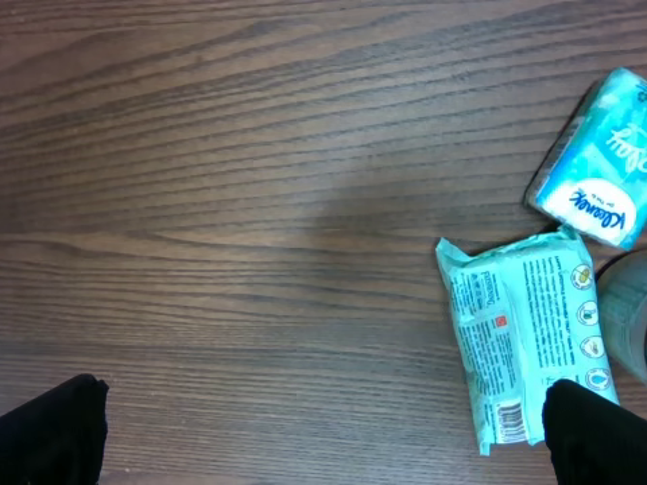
Prompt: how far is it the spot at pixel (x=522, y=399) to the teal wipes pack seen at (x=516, y=336)
A) 4 cm
B) 5 cm
Response: A

Prompt: Which one is closer to the lens, the spot at pixel (x=86, y=249) or the tissue pack seen at (x=616, y=154), in this image?
A) the tissue pack seen at (x=616, y=154)
B) the spot at pixel (x=86, y=249)
Response: A

Prompt: Depth check: which is nearer the camera, the spot at pixel (x=128, y=28) or the teal wipes pack seen at (x=516, y=336)?
A) the teal wipes pack seen at (x=516, y=336)
B) the spot at pixel (x=128, y=28)
Response: A

Prompt: how far apart the tissue pack seen at (x=616, y=154) and the spot at pixel (x=86, y=249)
A) 30 cm
B) 20 cm
C) 13 cm
Response: A

Prompt: what is distance between the spot at pixel (x=341, y=408) and the spot at pixel (x=289, y=22)
A) 23 cm
B) 41 cm
C) 127 cm
D) 72 cm
Response: A

Prompt: What is the distance between the camera and the spot at pixel (x=522, y=399)?
A) 23 cm
B) 12 cm
Response: A

Prompt: Estimate the distance that separates the spot at pixel (x=396, y=221) and the spot at pixel (x=0, y=101).
A) 6 cm
B) 13 cm
C) 26 cm
Response: C

